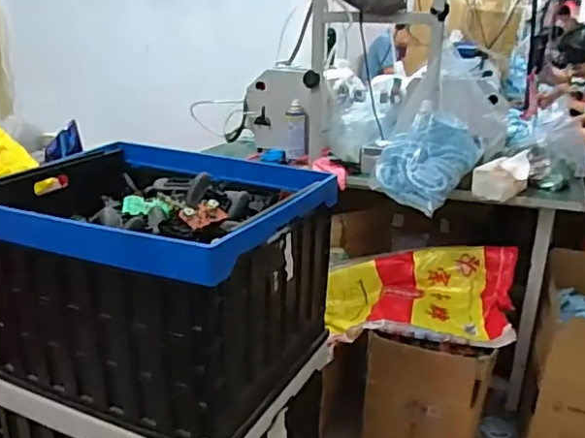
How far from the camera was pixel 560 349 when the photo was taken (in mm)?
1477

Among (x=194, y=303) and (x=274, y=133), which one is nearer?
(x=194, y=303)

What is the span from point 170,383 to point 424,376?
27.35 inches

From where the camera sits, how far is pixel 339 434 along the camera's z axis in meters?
1.57

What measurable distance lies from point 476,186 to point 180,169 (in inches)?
30.28

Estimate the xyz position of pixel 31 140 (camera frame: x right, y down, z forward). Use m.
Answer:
(-0.980, -0.292, 2.149)

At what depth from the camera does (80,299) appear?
3.430 ft

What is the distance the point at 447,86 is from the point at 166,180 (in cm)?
74.8

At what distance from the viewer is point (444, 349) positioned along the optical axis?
1.42m

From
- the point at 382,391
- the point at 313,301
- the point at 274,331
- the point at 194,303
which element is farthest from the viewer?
the point at 382,391

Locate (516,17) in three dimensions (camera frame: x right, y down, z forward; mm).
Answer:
(957, -859, 2497)

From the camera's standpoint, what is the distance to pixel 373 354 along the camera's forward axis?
1.48 metres

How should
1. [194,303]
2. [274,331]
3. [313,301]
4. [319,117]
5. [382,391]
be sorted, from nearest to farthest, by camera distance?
[194,303], [274,331], [313,301], [382,391], [319,117]

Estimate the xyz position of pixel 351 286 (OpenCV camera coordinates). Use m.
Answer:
(0.177, 0.203, 1.717)

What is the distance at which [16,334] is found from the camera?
118.6cm

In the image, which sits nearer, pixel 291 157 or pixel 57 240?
pixel 57 240

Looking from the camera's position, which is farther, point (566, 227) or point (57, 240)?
point (566, 227)

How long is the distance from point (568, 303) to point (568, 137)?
48.9 cm

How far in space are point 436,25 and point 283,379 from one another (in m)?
0.95

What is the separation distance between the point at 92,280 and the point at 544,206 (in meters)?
1.14

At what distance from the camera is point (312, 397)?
4.556 ft

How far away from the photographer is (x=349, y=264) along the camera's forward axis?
1.73 metres

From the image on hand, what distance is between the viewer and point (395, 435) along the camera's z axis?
147.9 cm
